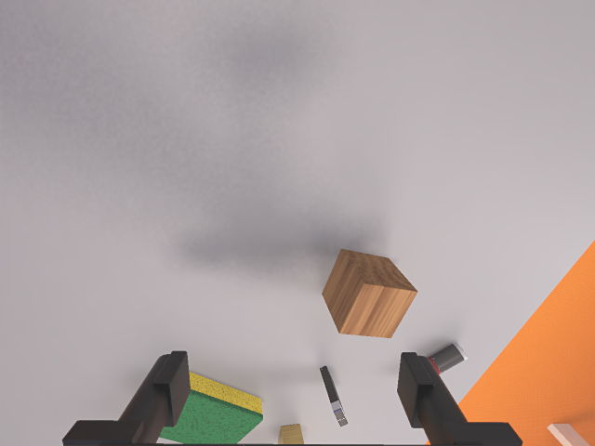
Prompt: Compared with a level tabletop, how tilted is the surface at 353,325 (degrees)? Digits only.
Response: 0

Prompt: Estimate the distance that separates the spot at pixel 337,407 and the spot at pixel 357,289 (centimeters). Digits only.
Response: 14.6

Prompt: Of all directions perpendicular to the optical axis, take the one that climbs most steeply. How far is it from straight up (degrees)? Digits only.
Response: 61

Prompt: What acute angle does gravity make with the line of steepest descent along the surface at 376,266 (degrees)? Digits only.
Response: 0

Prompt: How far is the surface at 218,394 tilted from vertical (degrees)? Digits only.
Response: 2

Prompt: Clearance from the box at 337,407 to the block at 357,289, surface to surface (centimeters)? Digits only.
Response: 9.6

